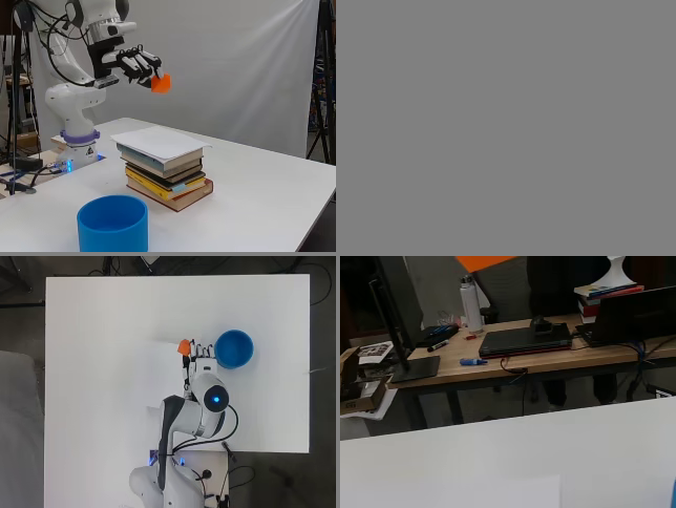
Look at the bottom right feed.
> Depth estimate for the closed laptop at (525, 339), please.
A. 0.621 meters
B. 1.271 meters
B
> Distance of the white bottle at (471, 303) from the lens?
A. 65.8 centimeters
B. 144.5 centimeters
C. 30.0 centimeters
B
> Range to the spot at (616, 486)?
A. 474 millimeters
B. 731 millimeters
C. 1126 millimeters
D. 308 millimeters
A
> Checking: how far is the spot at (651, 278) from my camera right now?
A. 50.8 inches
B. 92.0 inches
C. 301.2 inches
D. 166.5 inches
B
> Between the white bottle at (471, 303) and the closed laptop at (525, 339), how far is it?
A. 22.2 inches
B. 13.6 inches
B
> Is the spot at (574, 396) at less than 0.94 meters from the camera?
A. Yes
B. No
B
